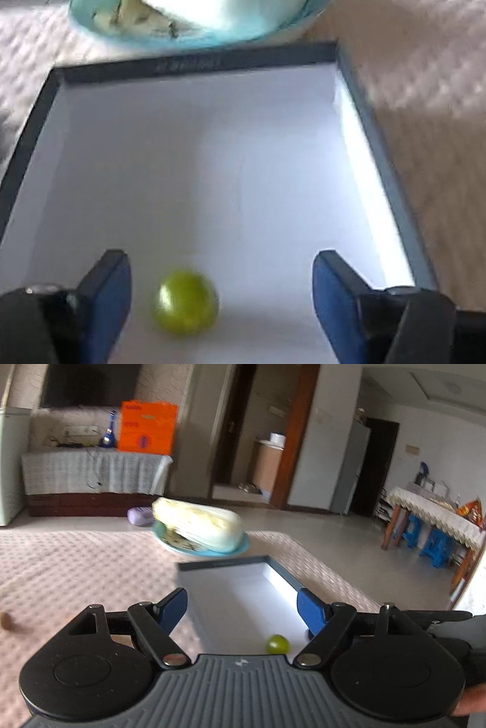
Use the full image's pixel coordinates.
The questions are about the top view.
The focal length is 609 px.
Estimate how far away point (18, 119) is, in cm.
38.8
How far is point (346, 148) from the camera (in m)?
0.330
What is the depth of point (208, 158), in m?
0.332
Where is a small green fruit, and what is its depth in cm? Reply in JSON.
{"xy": [185, 302], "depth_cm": 22.7}
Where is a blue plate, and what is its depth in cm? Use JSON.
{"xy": [82, 15], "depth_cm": 45.3}
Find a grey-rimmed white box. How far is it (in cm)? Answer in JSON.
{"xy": [212, 145], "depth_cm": 34.1}
